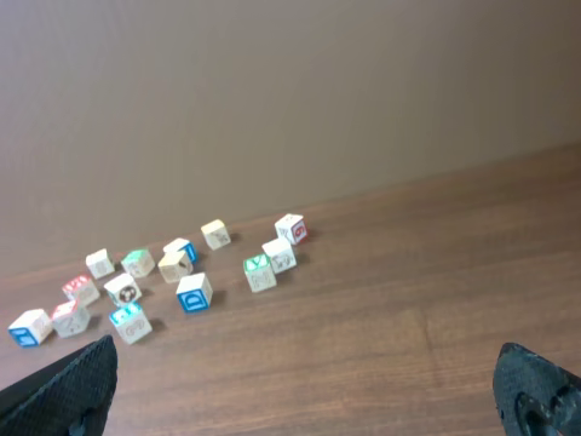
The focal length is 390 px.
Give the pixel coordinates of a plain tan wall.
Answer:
(285, 84)

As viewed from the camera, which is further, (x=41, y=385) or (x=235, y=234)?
(x=235, y=234)

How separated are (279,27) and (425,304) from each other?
15.74 inches

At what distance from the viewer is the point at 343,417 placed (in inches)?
11.17

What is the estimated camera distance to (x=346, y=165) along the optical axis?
23.98 inches

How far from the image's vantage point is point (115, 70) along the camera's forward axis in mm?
559

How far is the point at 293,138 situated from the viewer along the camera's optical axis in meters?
0.593

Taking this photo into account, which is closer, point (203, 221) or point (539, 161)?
point (539, 161)

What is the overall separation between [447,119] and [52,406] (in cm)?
59.8

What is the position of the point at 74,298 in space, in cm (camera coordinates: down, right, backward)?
(10.6, -28.4, -52.6)

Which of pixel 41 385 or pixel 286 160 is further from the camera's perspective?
pixel 286 160

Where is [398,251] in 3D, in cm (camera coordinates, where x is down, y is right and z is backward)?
(3.9, 12.6, -45.1)

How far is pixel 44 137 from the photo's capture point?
0.606m

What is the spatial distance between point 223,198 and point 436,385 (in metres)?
0.445

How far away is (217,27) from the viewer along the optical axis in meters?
0.528

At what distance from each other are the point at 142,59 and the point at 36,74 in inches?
6.09

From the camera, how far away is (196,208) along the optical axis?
652 millimetres

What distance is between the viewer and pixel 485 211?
477mm
